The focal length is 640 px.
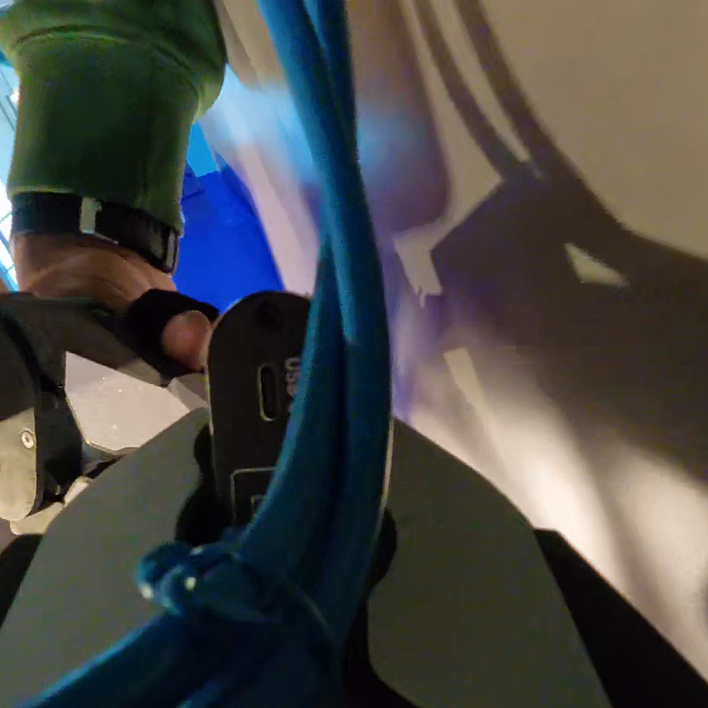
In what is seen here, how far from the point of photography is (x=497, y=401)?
0.140 meters

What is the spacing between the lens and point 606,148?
0.079 m

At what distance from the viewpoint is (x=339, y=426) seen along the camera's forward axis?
0.079 m

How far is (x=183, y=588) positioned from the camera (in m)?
0.060

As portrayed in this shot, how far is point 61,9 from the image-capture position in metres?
0.272

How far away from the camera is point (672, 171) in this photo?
2.74 inches

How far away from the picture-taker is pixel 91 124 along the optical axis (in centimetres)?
28.3

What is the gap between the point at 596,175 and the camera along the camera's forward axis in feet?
0.266

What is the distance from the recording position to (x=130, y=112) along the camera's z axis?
29.1 cm

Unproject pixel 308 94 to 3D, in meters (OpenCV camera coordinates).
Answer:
(-0.007, -0.033, 0.092)
